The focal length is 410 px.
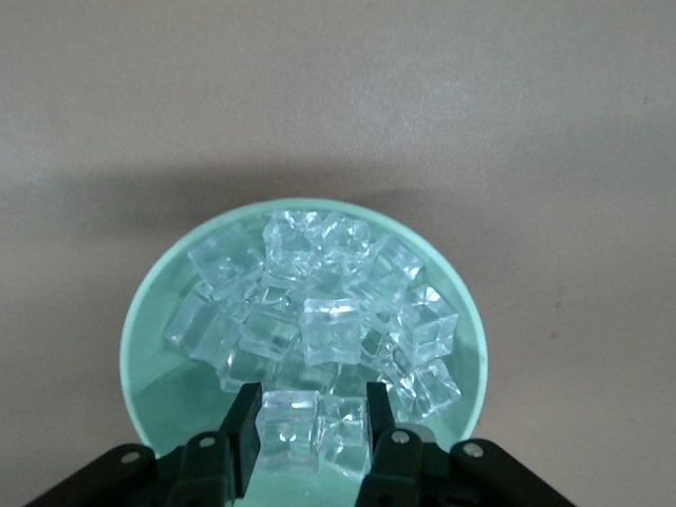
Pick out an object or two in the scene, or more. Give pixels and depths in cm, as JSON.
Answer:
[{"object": "ice", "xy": [331, 327], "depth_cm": 16.3}, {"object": "bowl", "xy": [143, 317], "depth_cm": 14.9}]

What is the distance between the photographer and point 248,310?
0.537ft

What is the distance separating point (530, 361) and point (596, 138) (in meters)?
0.109

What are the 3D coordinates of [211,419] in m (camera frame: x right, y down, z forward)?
(-0.054, 0.070, 0.172)

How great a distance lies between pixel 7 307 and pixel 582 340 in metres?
0.281

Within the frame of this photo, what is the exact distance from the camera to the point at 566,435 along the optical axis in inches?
8.40

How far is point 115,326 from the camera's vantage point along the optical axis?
19.8 centimetres

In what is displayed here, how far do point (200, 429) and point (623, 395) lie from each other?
20.7 cm

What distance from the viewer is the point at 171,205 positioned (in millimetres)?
184

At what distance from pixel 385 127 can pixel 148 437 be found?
0.156 metres

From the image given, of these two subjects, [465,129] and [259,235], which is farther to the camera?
[465,129]

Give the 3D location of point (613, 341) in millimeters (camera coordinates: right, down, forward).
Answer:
(135, 43, 201)

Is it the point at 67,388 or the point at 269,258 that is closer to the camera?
the point at 269,258

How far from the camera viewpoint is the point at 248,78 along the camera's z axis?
0.171 meters

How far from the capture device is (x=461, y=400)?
0.501 feet

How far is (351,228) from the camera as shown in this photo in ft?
0.493

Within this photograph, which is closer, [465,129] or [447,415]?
[447,415]

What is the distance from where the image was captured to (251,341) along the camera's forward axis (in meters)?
0.166
